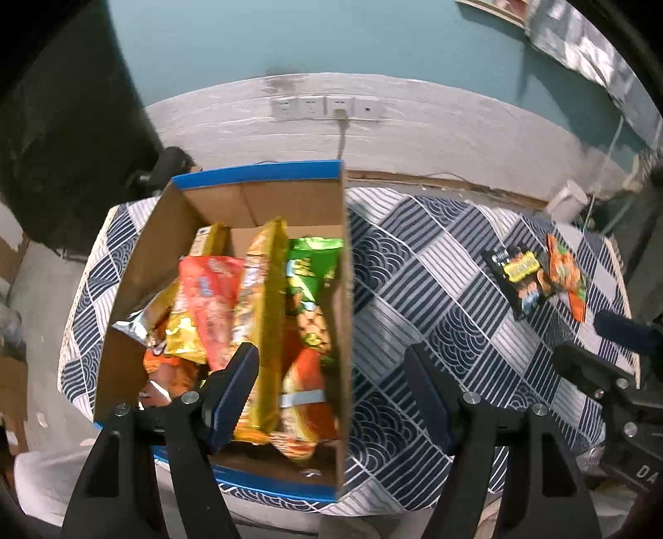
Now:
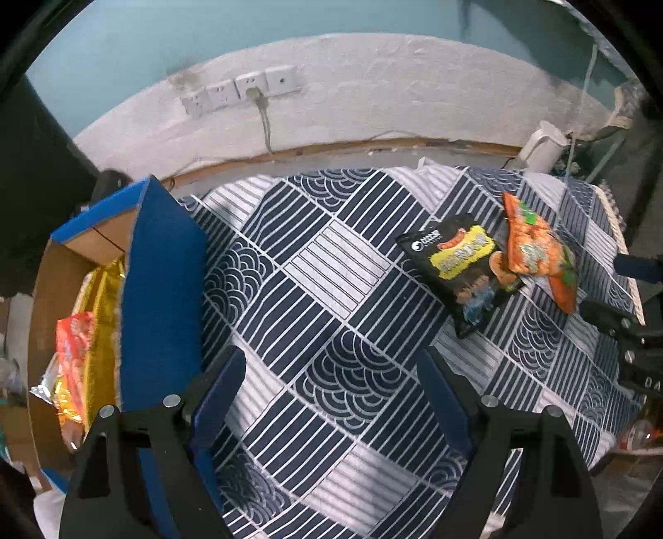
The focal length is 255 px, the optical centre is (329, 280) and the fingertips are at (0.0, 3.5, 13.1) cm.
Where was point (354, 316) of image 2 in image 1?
[460, 298]
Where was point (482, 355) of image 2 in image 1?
[528, 337]
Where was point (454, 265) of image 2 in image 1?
[517, 273]
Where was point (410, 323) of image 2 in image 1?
[490, 308]
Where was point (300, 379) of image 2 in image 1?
[431, 333]
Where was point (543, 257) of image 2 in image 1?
[568, 275]
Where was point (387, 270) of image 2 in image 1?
[476, 272]
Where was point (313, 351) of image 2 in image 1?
[438, 316]
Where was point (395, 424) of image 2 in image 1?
[482, 374]
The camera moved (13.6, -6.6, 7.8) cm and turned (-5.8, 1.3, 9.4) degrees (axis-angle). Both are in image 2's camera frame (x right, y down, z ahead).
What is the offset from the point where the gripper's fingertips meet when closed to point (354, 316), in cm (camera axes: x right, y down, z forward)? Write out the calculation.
Match in image 1: (460, 298)
Lens distortion: too large to triangulate
Depth: about 21.9 cm
Right of the camera = (x - centre x) * depth / focal length = (354 - 329) * 21.9 / 255 = 2.1 cm
Down from the camera = (y - centre y) * depth / focal length = (316 - 280) * 21.9 / 255 = 3.1 cm
Offset = (right, down, depth) - fingertips = (2.1, 3.1, 21.9) - (0.0, 3.5, 13.1) = (2.1, -0.4, 8.8) cm
Between the fingers? no
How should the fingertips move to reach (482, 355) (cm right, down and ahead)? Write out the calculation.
Match in image 1: (528, 337)
Lens distortion: large, but it has little effect on this depth
Corrected for the turn = (528, 337) rotated by (5.8, -1.3, -9.4) degrees = (521, 278)
Shift in y = 278 - 355 = -77 px
Pixels from centre = 278 - 280 = -2 px
Depth = (focal length * move down - pixels from centre * move ahead) / shift = (255 * (-6.6) - (-2) * 7.8) / (-77) = (-1683 - (-15.6)) / (-77) = -1667.4 / (-77) = 21.7 cm
Right of the camera: about 15.5 cm
Down from the camera: about 7.6 cm
Offset = (right, down, depth) - fingertips = (15.5, 7.6, 21.7) - (0.0, 3.5, 13.1) = (15.5, 4.1, 8.6) cm
Between the fingers? no
